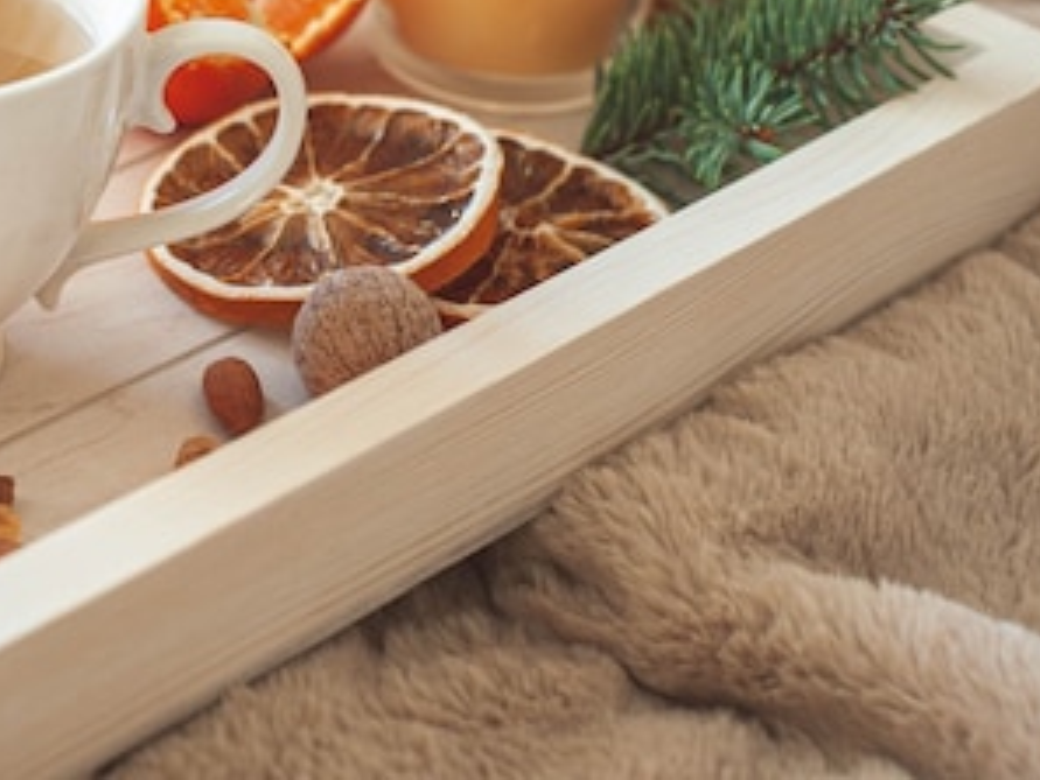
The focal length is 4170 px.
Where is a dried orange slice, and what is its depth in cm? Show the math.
Position in the image: (330, 204)
Opposite edges: (148, 253), (502, 166)
Size in the image = √((502 - 148)² + (253 - 166)²) = 365 px
Physical size ≈ 7.0 cm
Distance = focal length · physical size / size in the image = 4170 · 7.0 / 365 = 80.0 cm
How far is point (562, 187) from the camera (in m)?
0.81
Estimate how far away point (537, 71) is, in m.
0.89
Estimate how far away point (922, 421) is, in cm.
78.6
